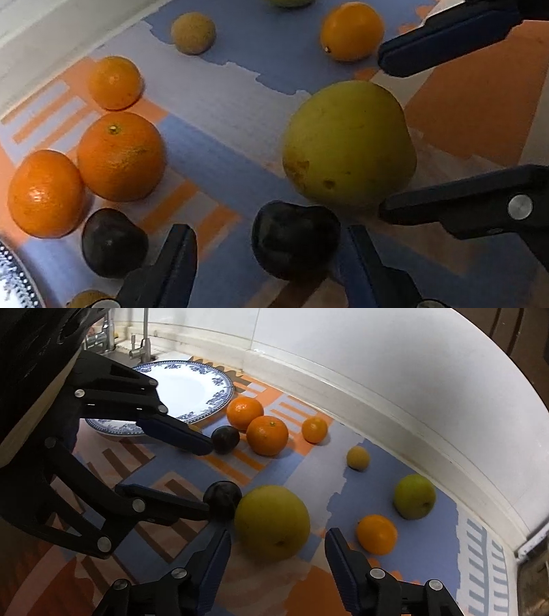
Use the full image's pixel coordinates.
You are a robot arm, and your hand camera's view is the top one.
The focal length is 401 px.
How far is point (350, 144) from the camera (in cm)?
12.7
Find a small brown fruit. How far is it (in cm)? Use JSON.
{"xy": [192, 33], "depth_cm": 23.6}
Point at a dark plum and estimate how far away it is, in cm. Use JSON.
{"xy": [295, 240], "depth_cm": 12.6}
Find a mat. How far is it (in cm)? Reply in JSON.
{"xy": [501, 95], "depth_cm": 18.3}
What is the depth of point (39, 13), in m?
0.252
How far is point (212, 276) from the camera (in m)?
0.144
